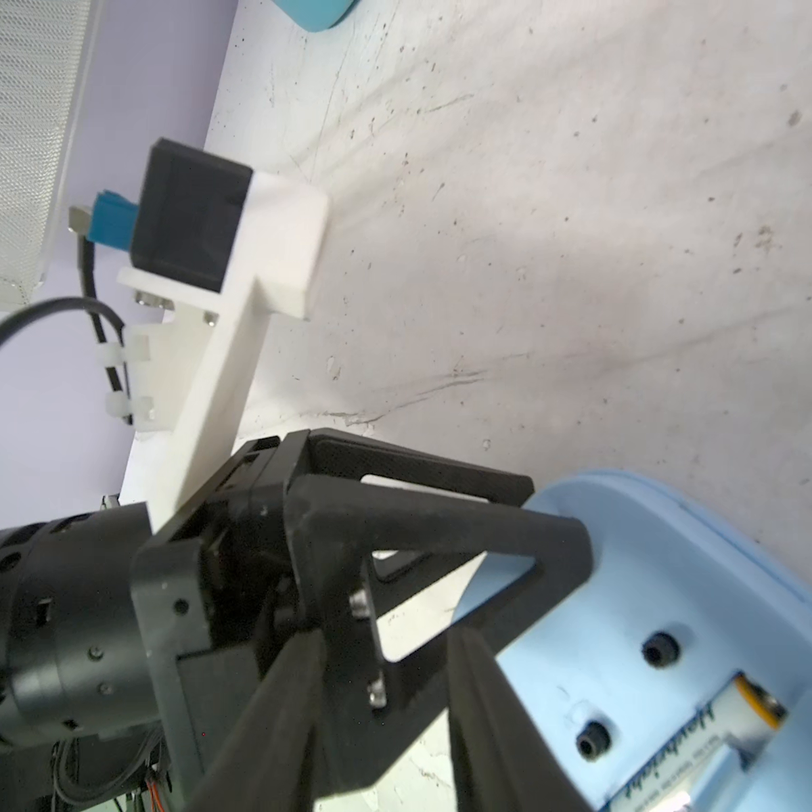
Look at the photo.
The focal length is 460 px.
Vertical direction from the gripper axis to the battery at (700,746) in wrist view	down
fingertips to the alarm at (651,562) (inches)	2.8
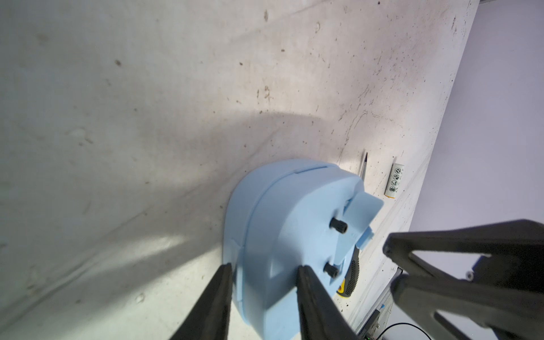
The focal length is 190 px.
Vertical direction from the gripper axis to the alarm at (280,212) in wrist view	up
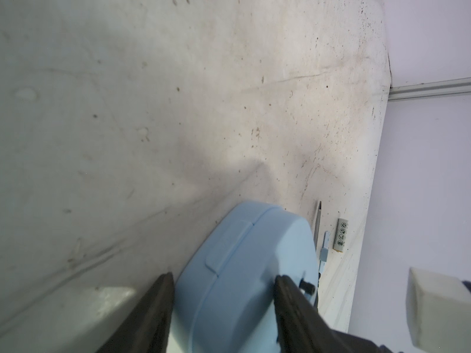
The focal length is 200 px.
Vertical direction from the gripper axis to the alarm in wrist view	up
